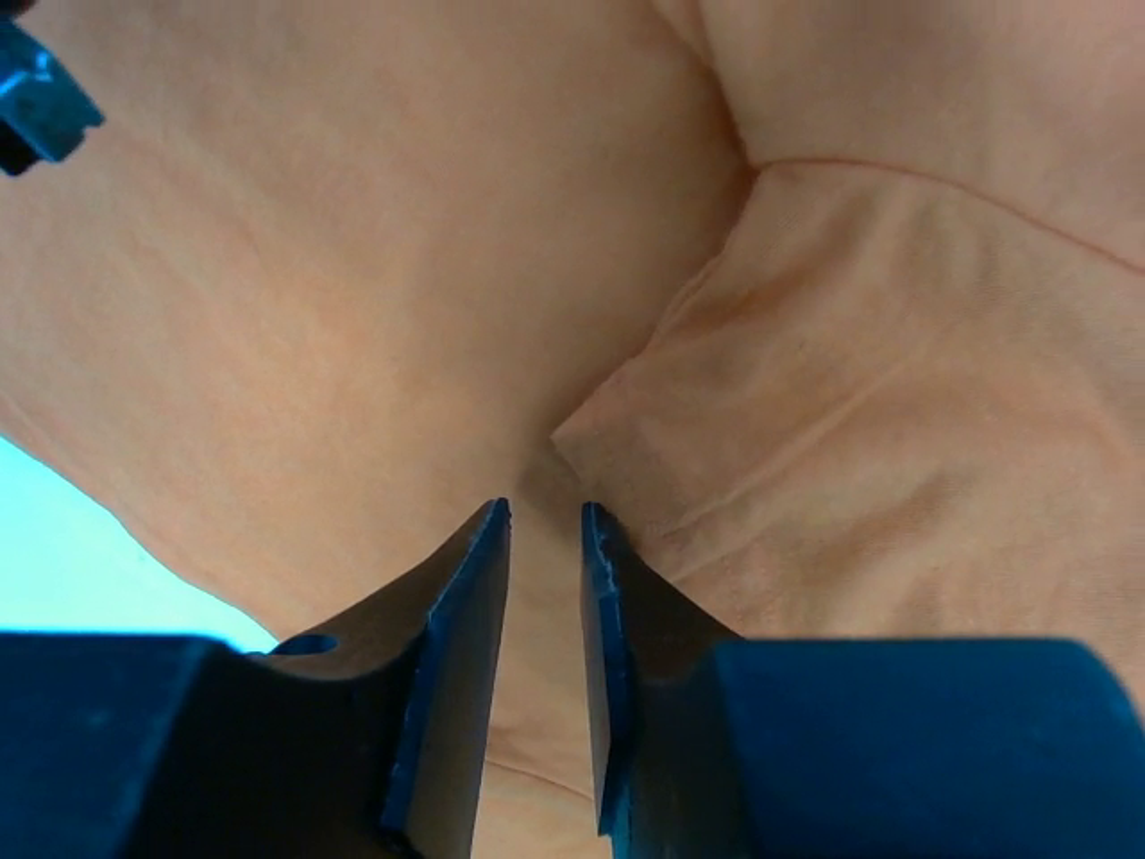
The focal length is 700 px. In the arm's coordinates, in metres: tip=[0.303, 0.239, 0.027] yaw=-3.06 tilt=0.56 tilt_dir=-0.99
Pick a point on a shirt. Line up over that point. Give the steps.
Shirt: at (358, 271)
Where the gripper would land: (558, 496)
Gap right in the picture ≈ -0.044 m
Gap up in the picture ≈ 0.048 m
Picture right, in the arm's axes = (cos(yaw), sin(yaw)) = (cos(-3.06), sin(-3.06)) = (-0.997, -0.082)
Picture up, in the arm's axes = (-sin(yaw), cos(yaw)) = (0.082, -0.997)
Move = gap right × picture right + gap up × picture up = -0.044 × (-0.997, -0.082) + 0.048 × (0.082, -0.997) = (0.048, -0.044) m
New position = tip + move = (0.303, 0.239) + (0.048, -0.044) = (0.351, 0.195) m
Length of the move = √(0.048² + (-0.044)²) = 0.065 m
Lined up before the move (within 0.02 m)? 0.065 ≥ 0.02, so no
